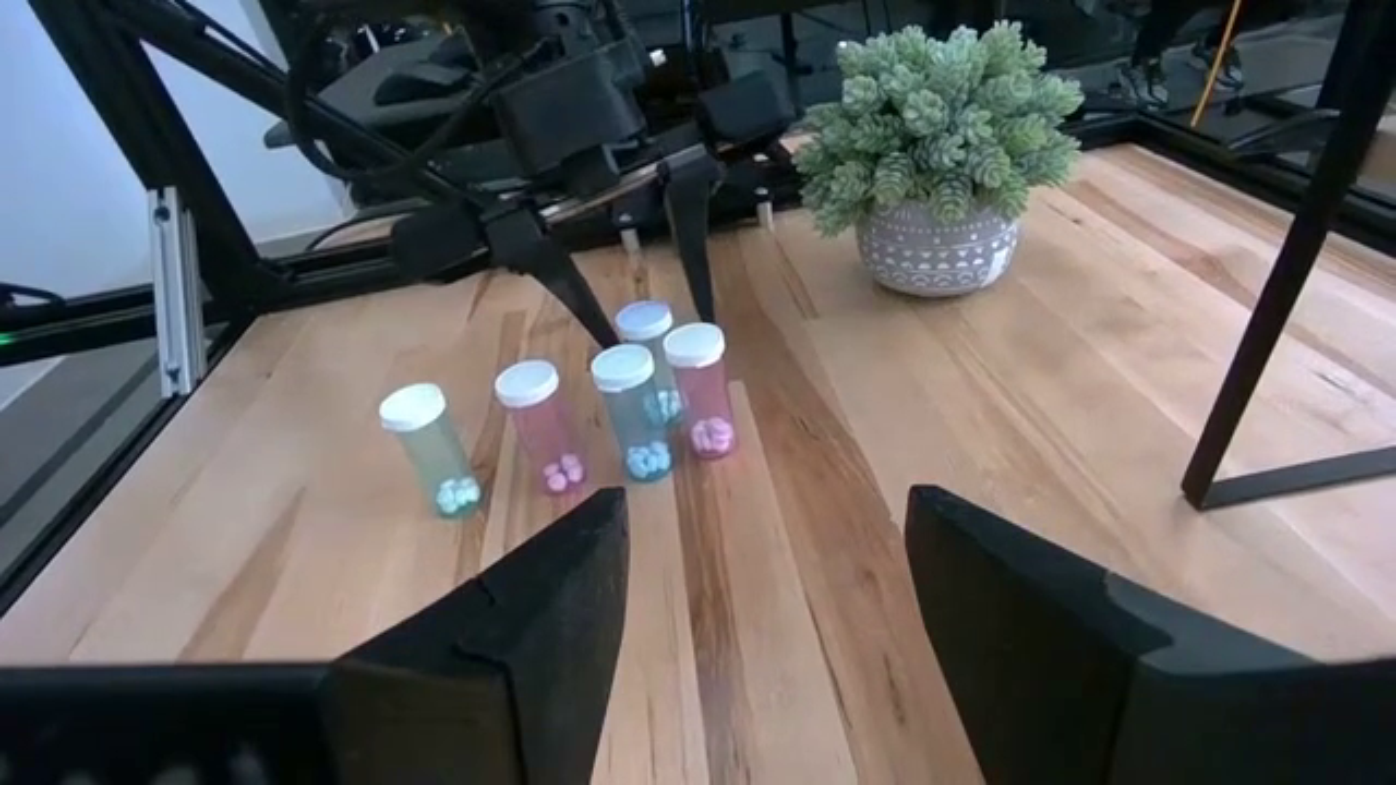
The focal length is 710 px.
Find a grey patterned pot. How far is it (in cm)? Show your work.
Location: (928, 258)
Edge pixels: (859, 244), (1011, 258)
Span in the image = sqrt((1011 - 859)^2 + (258 - 244)^2) = 153 px
Actual span: about 8.5 cm
Distance = focal length * actual span / span in the image = 710 * 8.5 / 153 = 39.4 cm
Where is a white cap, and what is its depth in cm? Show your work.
Location: (526, 384)
Edge pixels: (496, 383), (557, 383)
Span in the image = 557 - 496 = 61 px
Actual span: about 2.7 cm
Distance = focal length * actual span / span in the image = 710 * 2.7 / 61 = 31.4 cm
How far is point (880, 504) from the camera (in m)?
0.296
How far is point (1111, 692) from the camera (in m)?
0.061
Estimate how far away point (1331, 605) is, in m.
0.230
